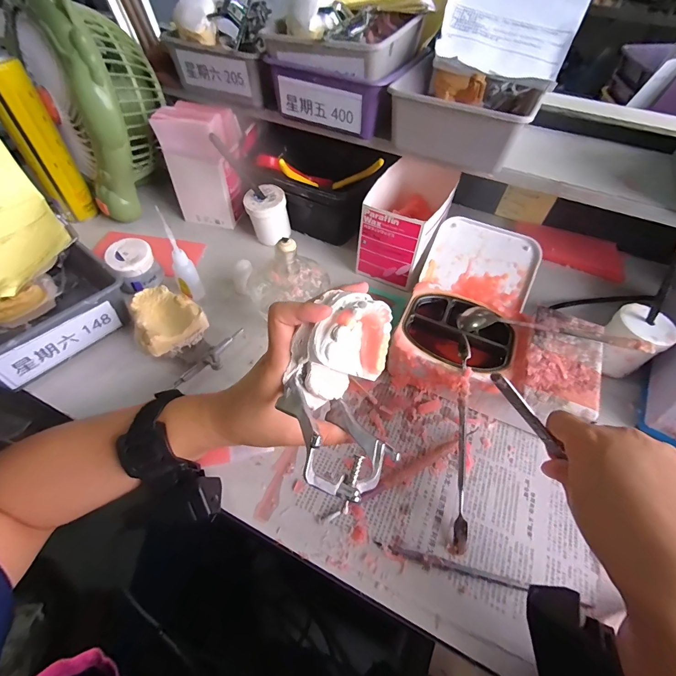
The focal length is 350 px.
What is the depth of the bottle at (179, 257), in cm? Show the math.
Opposite edges: (157, 206), (193, 299)
Real size across the line of sight: about 11.6 cm
Apparent size = sqrt((193 - 157)^2 + (299 - 206)^2) = 100 px
Depth = focal length * real size / apparent size = 350 * 11.6 / 100 = 40.6 cm
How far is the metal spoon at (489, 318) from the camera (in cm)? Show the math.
Opposite edges: (457, 320), (650, 342)
Real size across the line of sight: about 19.5 cm
Apparent size = sqrt((650 - 457)^2 + (342 - 320)^2) = 194 px
Depth = focal length * real size / apparent size = 350 * 19.5 / 194 = 35.2 cm
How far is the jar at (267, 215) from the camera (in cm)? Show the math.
Opposite edges: (251, 189), (274, 246)
Real size across the line of sight: about 8.6 cm
Apparent size = sqrt((274 - 251)^2 + (246 - 189)^2) = 61 px
Depth = focal length * real size / apparent size = 350 * 8.6 / 61 = 49.3 cm
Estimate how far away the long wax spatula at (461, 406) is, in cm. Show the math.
Opposite edges: (467, 338), (459, 555)
Real size across the line of sight: about 19.6 cm
Apparent size = sqrt((467 - 459)^2 + (555 - 338)^2) = 217 px
Depth = focal length * real size / apparent size = 350 * 19.6 / 217 = 31.6 cm
